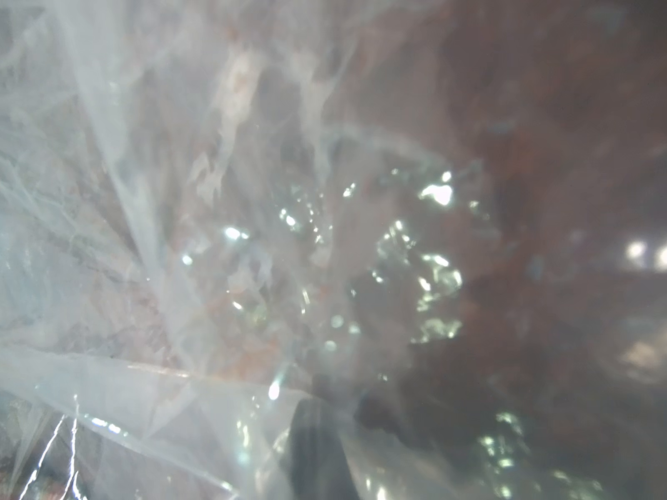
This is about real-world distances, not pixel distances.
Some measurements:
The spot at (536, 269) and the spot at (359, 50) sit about 6.1 cm from each other.
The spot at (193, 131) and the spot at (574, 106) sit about 10.3 cm from each other.
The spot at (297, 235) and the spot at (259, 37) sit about 5.4 cm from each other.
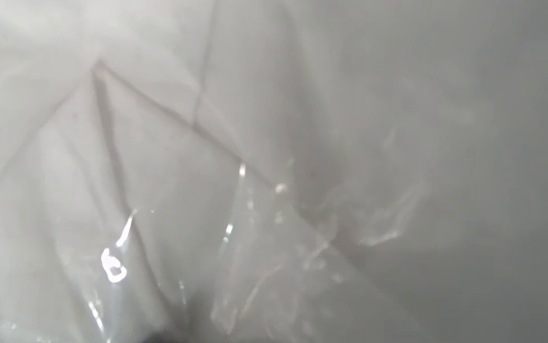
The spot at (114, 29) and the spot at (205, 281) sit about 5.9 cm from each other.
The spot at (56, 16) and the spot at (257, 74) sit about 4.5 cm from each other.
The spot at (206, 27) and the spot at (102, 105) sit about 2.6 cm from each other.
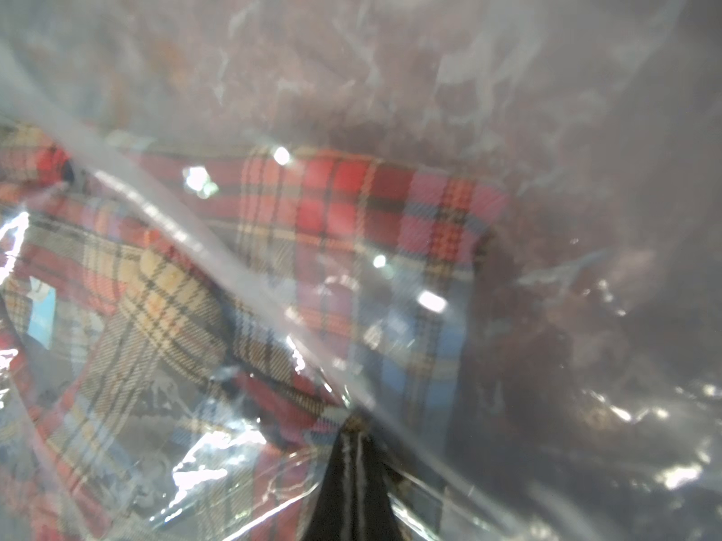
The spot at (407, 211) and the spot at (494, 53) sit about 4.1 cm from each other.
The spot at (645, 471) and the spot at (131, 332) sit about 15.4 cm from each other.
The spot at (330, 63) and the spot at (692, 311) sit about 10.5 cm from each other.
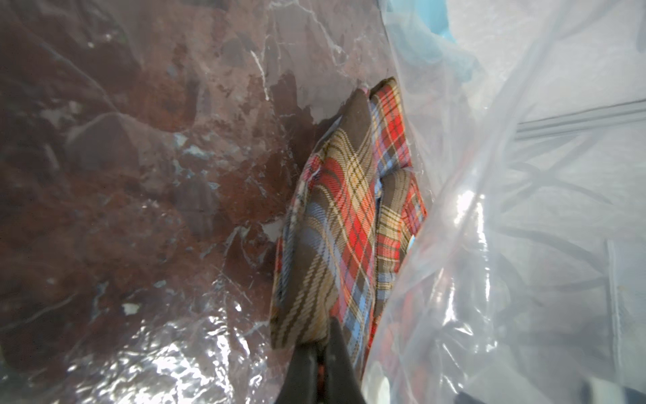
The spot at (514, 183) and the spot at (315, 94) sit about 68.6 cm from each other.
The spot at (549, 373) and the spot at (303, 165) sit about 71.2 cm from each other.
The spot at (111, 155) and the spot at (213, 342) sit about 9.8 cm from each other.
